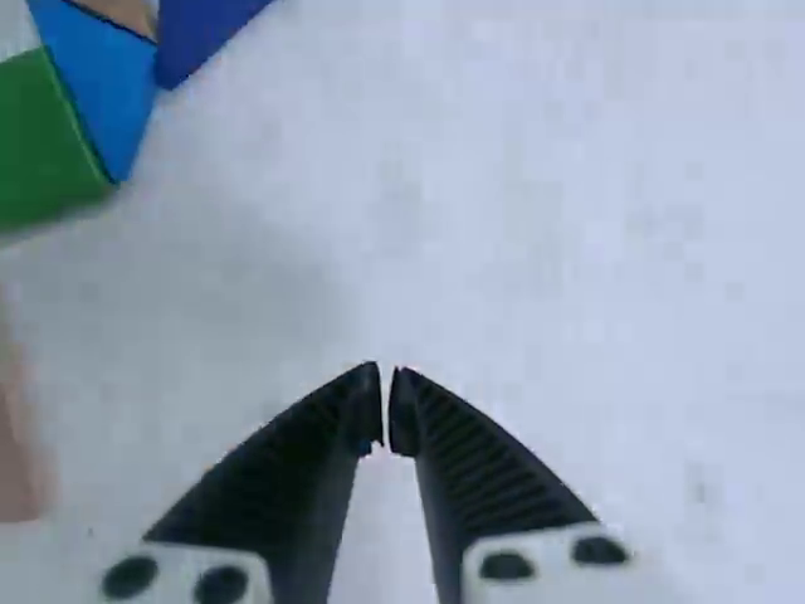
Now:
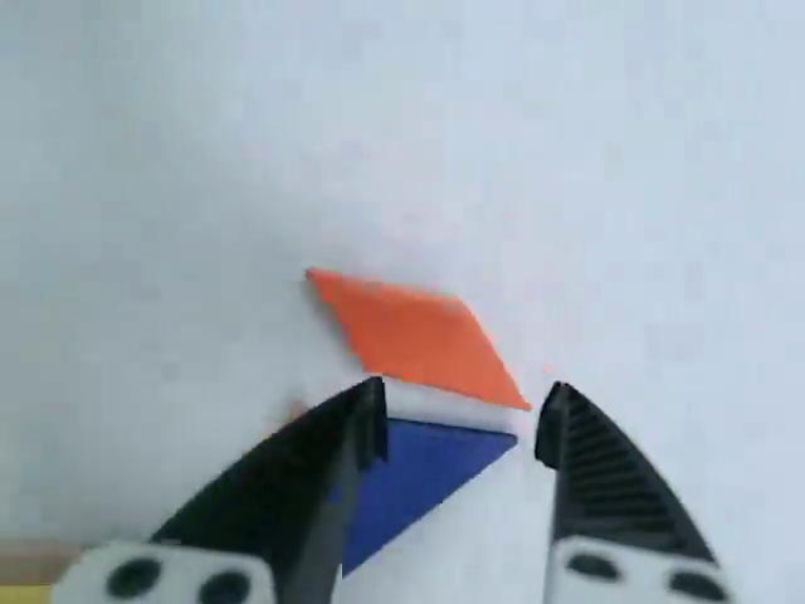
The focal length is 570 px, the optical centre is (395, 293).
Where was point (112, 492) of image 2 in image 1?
out of view
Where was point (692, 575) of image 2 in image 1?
on the gripper
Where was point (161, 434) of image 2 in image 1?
out of view
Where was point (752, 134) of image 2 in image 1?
out of view
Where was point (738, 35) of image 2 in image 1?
out of view
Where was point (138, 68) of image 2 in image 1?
out of view
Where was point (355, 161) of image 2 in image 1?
out of view
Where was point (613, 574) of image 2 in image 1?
on the gripper
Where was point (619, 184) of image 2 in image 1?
out of view
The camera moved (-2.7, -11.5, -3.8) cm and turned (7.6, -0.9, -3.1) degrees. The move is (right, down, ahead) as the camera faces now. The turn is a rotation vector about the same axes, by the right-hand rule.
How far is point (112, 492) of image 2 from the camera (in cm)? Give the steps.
Match in image 1: out of view, so can't triangulate
Depth by eye ≈ 19.5 cm
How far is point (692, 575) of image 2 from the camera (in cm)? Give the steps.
Match in image 1: it moves with the camera, so can't triangulate
Depth by eye ≈ 7.3 cm
